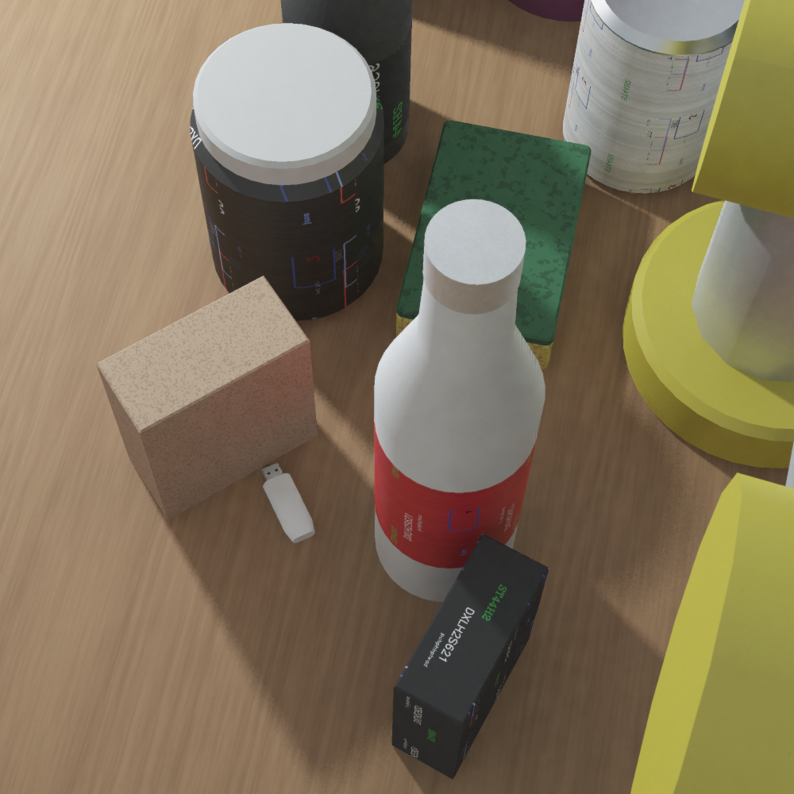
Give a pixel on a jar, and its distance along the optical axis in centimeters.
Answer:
(291, 165), 58.8 centimeters

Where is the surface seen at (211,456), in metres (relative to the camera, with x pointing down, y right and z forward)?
(0.025, -0.077, 0.622)

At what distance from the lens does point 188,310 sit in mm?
696

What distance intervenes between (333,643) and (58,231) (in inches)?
9.67

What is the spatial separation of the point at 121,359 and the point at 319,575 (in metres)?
0.13

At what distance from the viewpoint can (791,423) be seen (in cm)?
63.3

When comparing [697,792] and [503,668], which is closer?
[697,792]

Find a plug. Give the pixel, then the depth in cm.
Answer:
(287, 503), 64.4 cm

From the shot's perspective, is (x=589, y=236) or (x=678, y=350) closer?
(x=678, y=350)

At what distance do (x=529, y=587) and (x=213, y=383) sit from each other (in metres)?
0.14

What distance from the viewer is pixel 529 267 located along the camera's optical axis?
0.68 meters

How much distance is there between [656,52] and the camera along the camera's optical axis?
63.5 centimetres

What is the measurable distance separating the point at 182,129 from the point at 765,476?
33.0 centimetres

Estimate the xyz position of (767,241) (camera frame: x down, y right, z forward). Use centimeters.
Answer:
(-5.9, 14.1, 56.8)

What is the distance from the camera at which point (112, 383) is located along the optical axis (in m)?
0.58

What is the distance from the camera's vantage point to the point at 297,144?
23.29 inches

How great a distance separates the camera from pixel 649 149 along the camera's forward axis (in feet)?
2.27

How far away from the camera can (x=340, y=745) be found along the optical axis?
0.60 metres

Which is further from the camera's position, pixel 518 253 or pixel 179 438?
pixel 179 438
